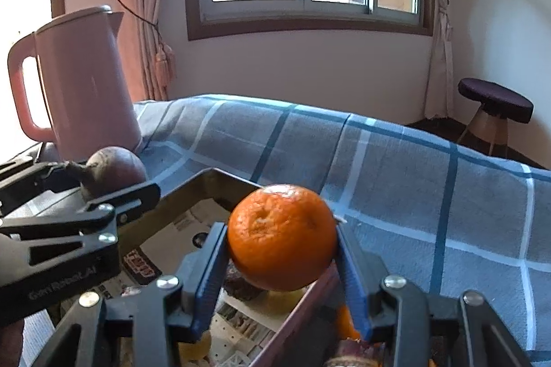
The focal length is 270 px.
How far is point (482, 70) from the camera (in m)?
1.776
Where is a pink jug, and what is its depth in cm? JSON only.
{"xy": [87, 99], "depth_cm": 28.6}
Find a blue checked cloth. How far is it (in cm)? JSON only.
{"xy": [453, 218], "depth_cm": 22.9}
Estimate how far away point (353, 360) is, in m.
0.117
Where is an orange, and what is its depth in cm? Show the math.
Pixel: (281, 230)
Endpoints: (227, 237), (336, 237)
Size in the image = 336 - 227 = 109 px
Actual size ≈ 4.3 cm
Depth = focal length · actual size / size in the image = 270 · 4.3 / 109 = 10.7 cm
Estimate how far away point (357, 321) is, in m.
0.071
